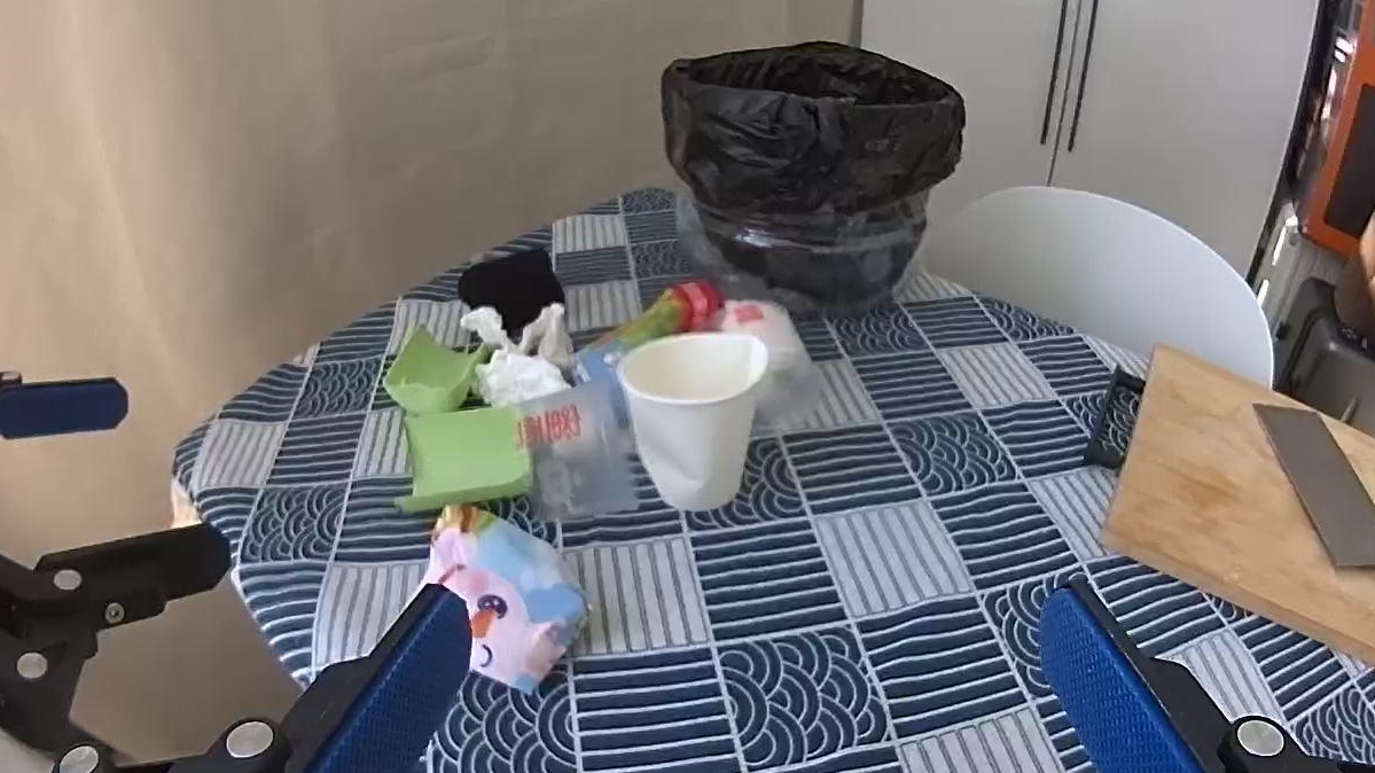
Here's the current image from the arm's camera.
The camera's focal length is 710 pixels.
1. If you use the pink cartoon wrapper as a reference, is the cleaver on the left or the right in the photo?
Right.
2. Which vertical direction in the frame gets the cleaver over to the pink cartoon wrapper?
Down.
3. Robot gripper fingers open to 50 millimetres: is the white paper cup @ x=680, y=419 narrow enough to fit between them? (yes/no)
No.
